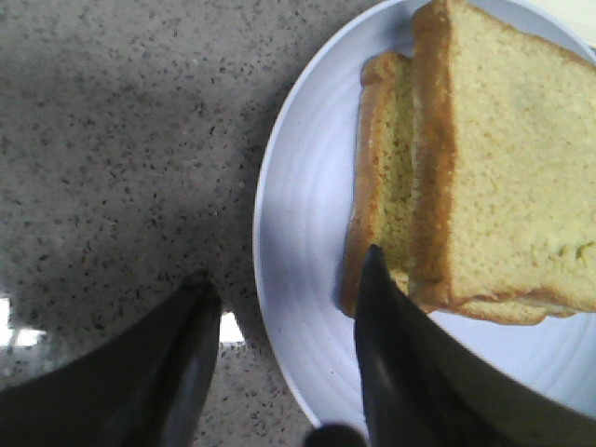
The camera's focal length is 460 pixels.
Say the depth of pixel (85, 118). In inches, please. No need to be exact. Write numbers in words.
Seven inches.
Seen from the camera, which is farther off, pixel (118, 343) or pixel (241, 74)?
Pixel (241, 74).
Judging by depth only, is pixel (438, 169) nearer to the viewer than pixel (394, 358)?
No.
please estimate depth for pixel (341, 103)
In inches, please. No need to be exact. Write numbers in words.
Eight inches.
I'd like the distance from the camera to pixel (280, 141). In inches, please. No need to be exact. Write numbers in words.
Seven inches.
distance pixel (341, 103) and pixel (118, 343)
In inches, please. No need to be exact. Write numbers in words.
Six inches.
